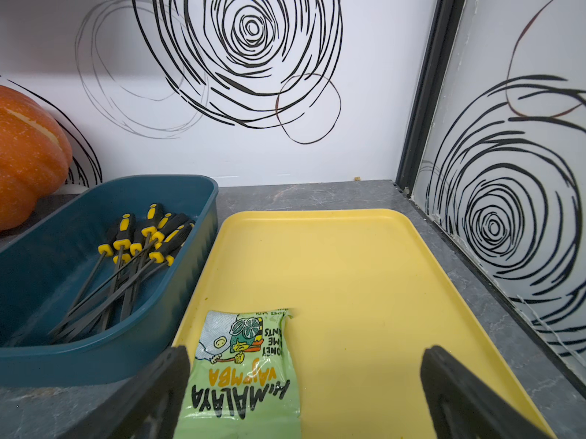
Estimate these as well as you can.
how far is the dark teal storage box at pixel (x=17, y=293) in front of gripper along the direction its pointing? It's 11.3 centimetres.
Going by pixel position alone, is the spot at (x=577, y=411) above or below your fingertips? The spot at (x=577, y=411) appears below the fingertips in the image.
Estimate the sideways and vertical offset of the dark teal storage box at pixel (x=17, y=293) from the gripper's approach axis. The alignment correction needed for the dark teal storage box at pixel (x=17, y=293) in gripper coordinates is 27.3 centimetres to the left and 7.4 centimetres down.
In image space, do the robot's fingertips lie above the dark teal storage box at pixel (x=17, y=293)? No.
